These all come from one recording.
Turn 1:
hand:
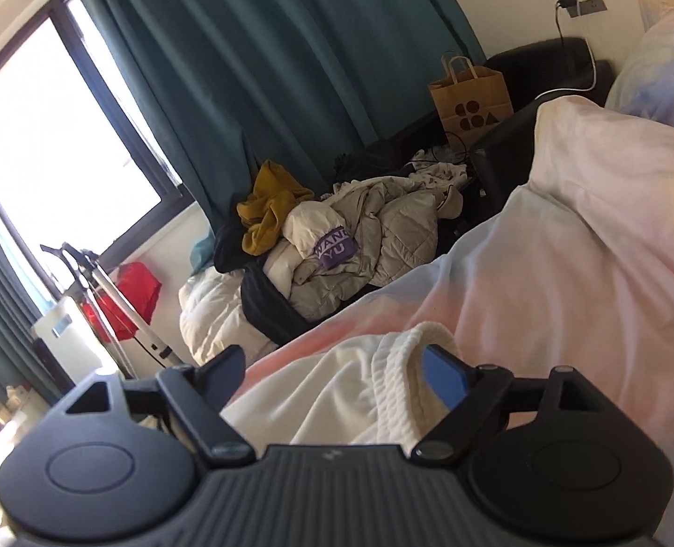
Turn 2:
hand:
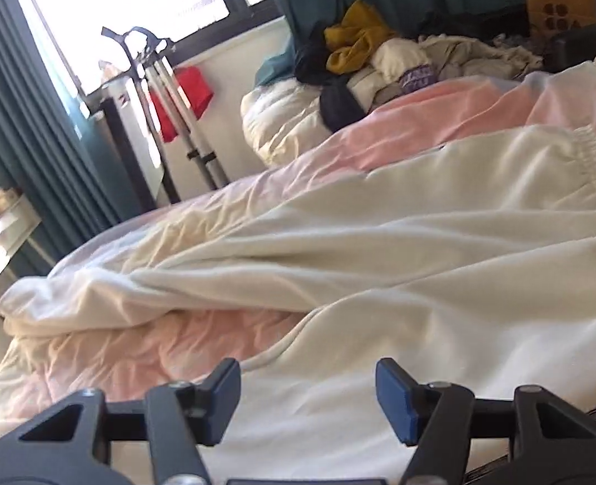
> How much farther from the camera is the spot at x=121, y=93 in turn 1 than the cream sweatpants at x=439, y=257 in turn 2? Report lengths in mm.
820 mm
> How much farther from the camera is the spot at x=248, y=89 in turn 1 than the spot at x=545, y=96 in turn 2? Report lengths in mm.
657 mm
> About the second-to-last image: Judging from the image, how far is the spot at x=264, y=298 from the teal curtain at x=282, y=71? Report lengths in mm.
897 mm
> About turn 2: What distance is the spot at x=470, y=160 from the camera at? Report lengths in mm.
446 mm
